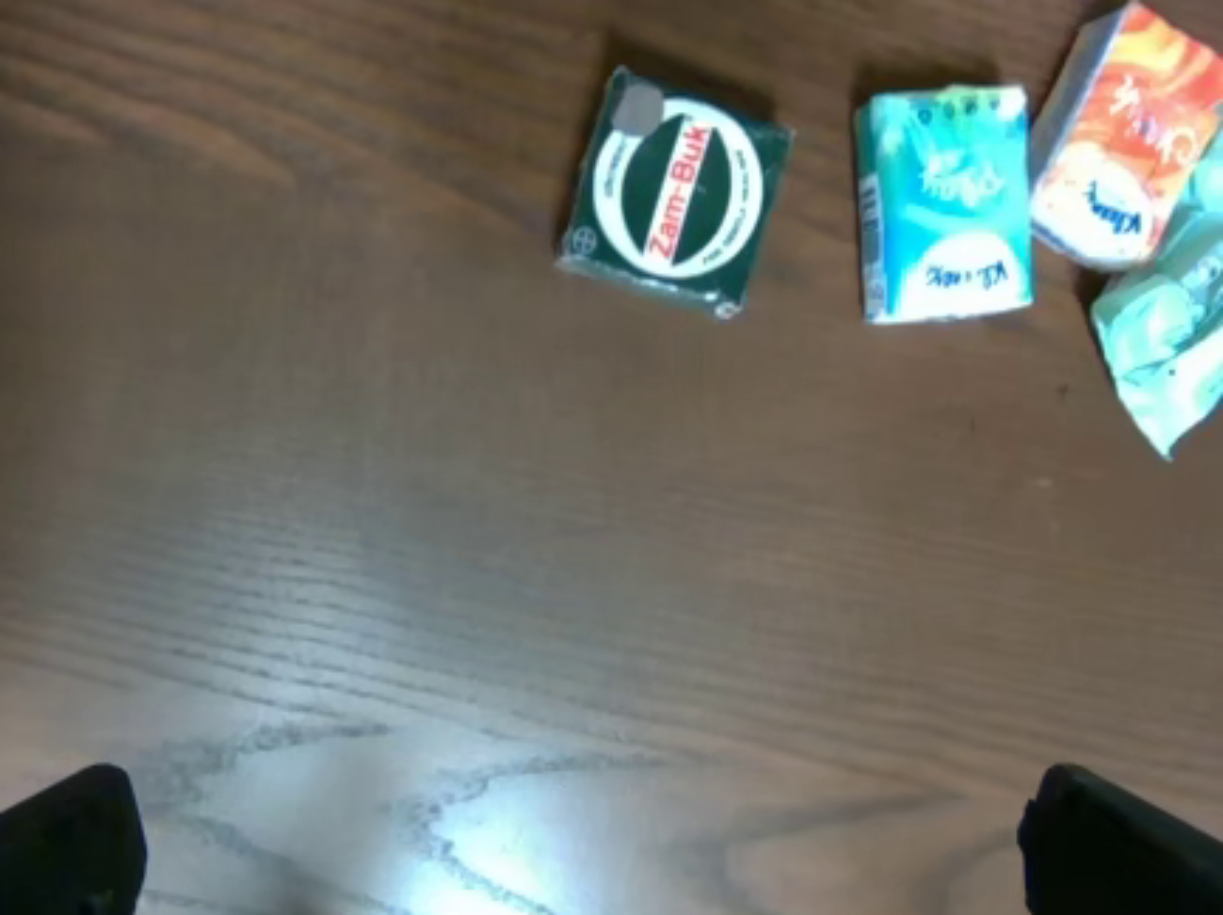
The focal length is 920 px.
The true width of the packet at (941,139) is 5.3 centimeters.
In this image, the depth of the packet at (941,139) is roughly 29.8 centimeters.
